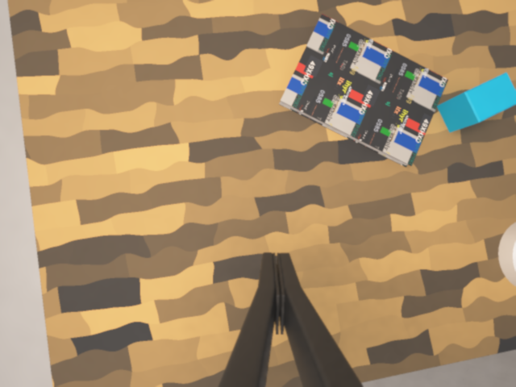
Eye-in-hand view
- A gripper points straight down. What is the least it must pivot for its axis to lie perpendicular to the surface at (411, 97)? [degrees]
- 0 deg
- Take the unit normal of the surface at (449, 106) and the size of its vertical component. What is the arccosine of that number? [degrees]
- 90 deg
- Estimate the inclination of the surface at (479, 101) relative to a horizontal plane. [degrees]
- 0 deg
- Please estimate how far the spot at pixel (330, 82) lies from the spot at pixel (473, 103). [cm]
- 15cm
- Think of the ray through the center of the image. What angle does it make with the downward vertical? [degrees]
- 5 deg
